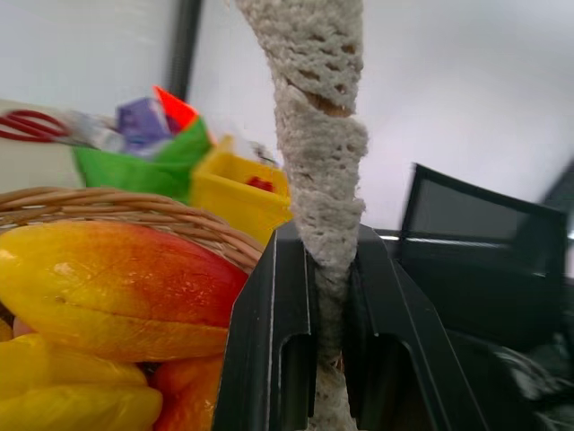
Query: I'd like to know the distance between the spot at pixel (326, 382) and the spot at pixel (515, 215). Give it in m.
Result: 0.899 meters
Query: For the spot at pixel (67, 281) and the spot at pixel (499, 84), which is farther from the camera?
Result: the spot at pixel (499, 84)
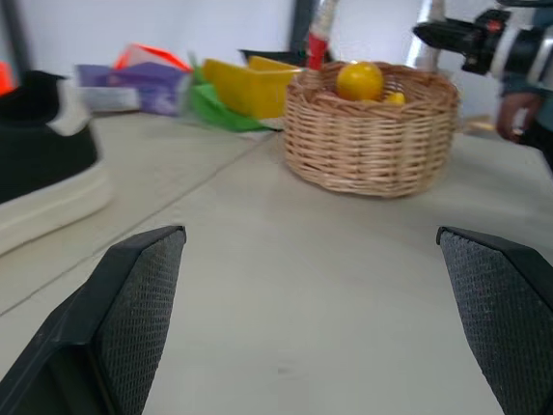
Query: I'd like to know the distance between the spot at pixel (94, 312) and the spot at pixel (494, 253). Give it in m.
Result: 0.078 meters
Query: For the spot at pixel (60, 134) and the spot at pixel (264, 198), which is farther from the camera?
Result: the spot at pixel (264, 198)
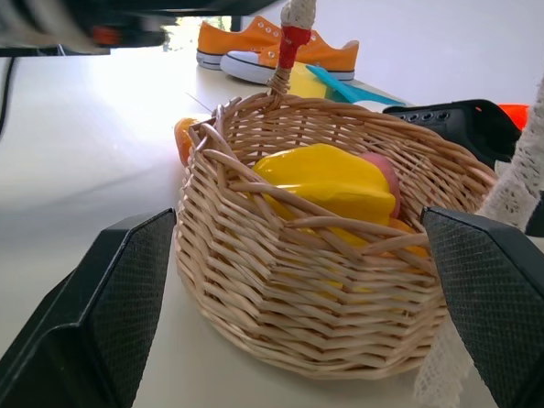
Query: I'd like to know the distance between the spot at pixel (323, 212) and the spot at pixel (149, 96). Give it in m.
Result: 0.479 meters
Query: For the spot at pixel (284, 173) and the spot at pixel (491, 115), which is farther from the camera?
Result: the spot at pixel (491, 115)
